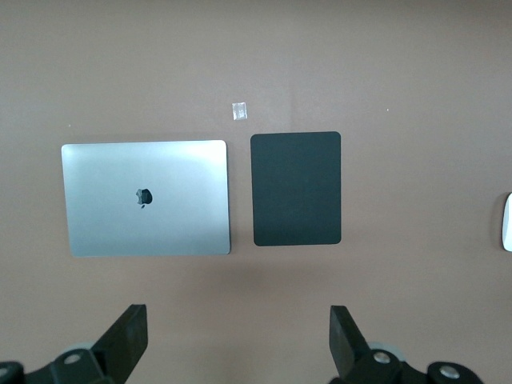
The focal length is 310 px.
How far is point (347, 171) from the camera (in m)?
0.565
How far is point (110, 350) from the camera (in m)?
0.115
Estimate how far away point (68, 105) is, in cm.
56.3
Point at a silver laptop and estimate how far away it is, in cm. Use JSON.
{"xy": [141, 198], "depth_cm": 57.1}
